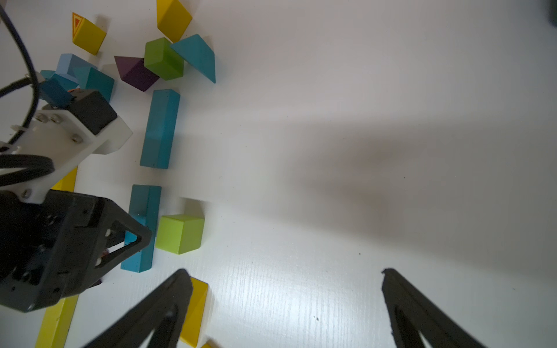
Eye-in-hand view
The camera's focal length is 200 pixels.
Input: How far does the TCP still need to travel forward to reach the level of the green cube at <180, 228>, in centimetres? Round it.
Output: 8 cm
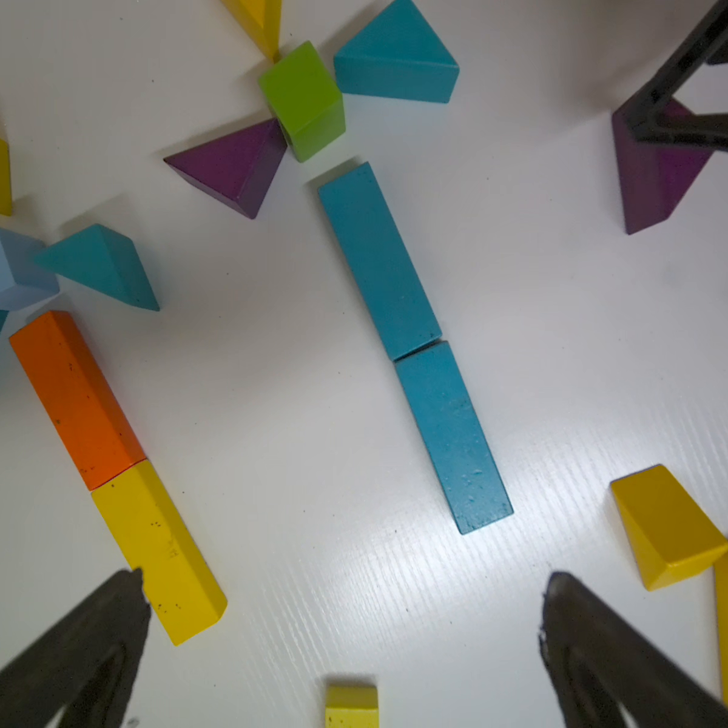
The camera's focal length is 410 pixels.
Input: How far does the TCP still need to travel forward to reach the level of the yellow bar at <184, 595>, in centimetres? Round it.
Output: 8 cm
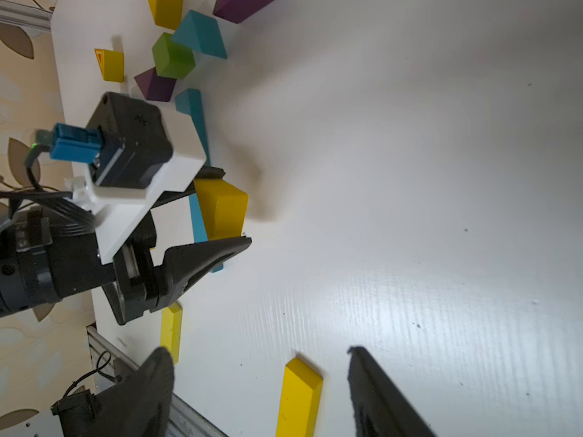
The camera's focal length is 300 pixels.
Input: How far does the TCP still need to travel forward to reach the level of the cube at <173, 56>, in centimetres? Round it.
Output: 26 cm
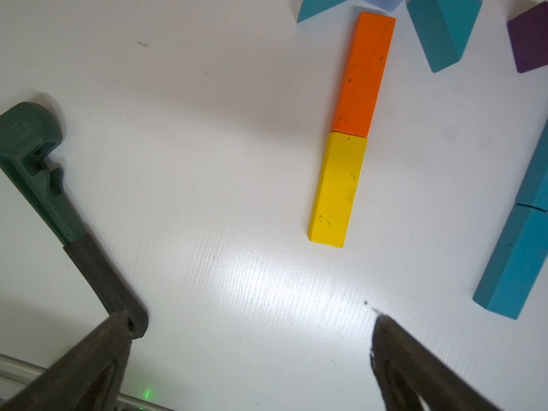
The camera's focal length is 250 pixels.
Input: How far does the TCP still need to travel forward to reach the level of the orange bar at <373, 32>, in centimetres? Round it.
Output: 17 cm
